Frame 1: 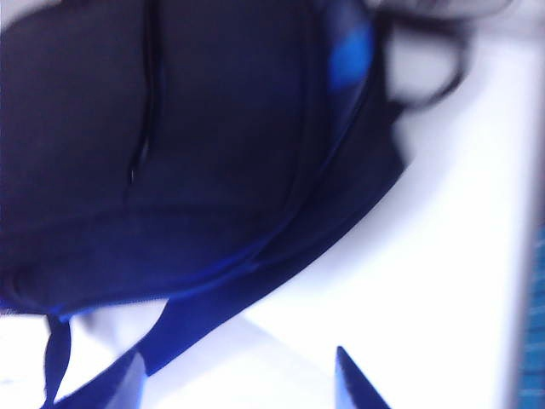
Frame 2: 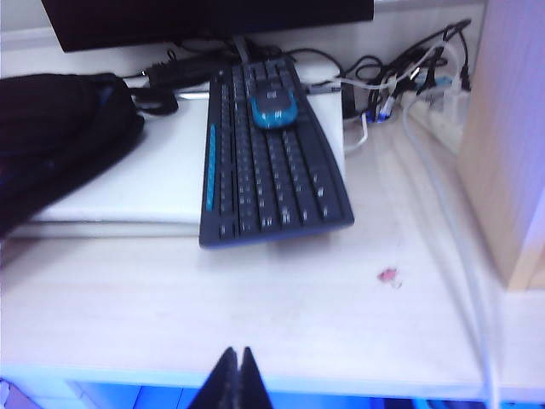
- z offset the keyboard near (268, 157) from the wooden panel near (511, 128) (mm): 97
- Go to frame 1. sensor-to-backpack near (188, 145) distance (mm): 285
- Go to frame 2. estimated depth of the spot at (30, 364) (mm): 352
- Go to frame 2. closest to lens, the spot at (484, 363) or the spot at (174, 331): spot at (484, 363)
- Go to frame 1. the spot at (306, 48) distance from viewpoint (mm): 309
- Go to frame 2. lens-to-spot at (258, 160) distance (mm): 431
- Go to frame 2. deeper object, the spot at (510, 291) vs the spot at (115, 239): spot at (115, 239)
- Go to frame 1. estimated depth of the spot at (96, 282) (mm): 265
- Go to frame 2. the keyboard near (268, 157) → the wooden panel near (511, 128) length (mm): 236
